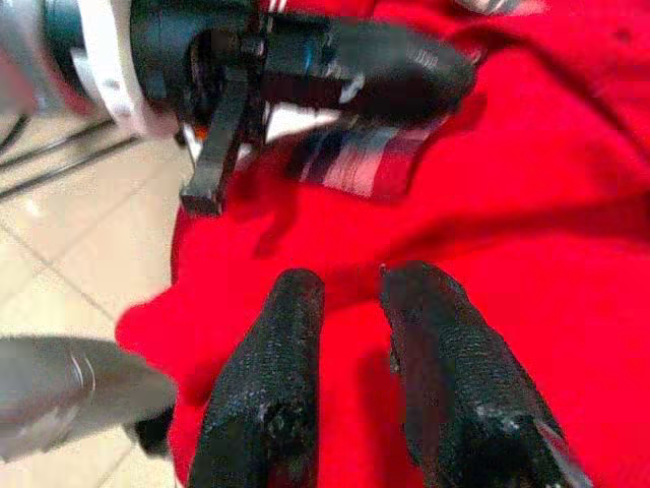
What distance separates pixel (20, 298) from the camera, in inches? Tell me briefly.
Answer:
The camera sees pixel (20, 298) at a depth of 40.4 in.
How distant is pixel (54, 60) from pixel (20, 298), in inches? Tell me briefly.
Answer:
The real-world distance between pixel (20, 298) and pixel (54, 60) is approximately 45.1 in.
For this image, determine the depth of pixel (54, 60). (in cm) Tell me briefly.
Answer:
From the viewpoint of this photo, pixel (54, 60) is 13.2 cm away.
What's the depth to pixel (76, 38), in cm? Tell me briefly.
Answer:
Pixel (76, 38) appears at a camera distance of 12.5 cm.
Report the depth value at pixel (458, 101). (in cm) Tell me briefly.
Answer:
From the viewpoint of this photo, pixel (458, 101) is 13.9 cm away.
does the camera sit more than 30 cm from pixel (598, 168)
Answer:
no
